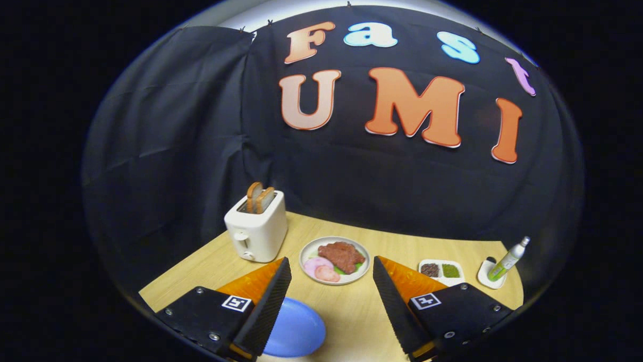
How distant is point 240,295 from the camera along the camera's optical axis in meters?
0.073

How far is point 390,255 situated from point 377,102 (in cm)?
61.2

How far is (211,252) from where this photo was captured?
443 mm

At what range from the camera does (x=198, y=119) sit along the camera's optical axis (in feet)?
2.081

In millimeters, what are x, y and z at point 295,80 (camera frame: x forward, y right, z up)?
(665, -125, 526)

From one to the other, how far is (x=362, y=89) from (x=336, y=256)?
0.663 metres

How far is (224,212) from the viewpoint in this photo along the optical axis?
86.5 cm

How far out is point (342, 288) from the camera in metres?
0.356

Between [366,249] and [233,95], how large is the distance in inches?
40.62

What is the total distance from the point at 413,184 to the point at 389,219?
0.670ft

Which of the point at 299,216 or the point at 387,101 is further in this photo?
the point at 299,216

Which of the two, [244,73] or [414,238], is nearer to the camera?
[414,238]

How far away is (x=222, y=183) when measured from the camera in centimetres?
82.8

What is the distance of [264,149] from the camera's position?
0.873 metres

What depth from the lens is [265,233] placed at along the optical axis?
1.330 feet

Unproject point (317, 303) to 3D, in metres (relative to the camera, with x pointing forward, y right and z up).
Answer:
(0.309, -0.015, -0.326)

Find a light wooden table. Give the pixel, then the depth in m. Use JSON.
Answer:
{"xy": [360, 309], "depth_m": 0.287}

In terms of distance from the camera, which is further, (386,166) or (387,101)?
(386,166)
